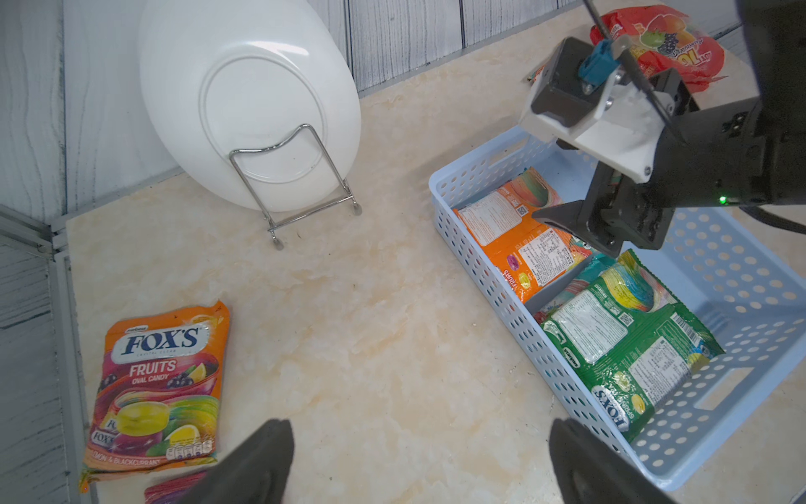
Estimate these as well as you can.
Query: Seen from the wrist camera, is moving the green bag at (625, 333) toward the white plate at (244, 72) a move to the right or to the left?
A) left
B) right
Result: A) left
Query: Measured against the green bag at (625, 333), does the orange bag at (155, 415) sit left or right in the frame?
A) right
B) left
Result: B) left
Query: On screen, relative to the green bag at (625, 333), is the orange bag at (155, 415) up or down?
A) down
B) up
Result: A) down
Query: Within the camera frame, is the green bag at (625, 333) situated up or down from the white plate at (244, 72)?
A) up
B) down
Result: B) down
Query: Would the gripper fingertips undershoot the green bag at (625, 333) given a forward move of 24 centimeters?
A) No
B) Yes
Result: A) No
